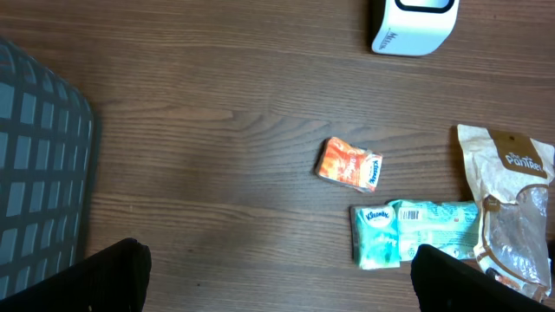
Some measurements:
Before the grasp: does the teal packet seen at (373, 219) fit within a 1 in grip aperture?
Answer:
No.
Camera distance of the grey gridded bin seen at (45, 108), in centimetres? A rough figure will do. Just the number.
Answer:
24
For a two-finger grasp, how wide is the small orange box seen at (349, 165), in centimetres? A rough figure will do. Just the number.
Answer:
5
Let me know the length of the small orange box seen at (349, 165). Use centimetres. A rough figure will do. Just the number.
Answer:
8
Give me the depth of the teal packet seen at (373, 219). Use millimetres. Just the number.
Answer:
346
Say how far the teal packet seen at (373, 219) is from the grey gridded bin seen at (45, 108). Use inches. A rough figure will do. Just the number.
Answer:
14
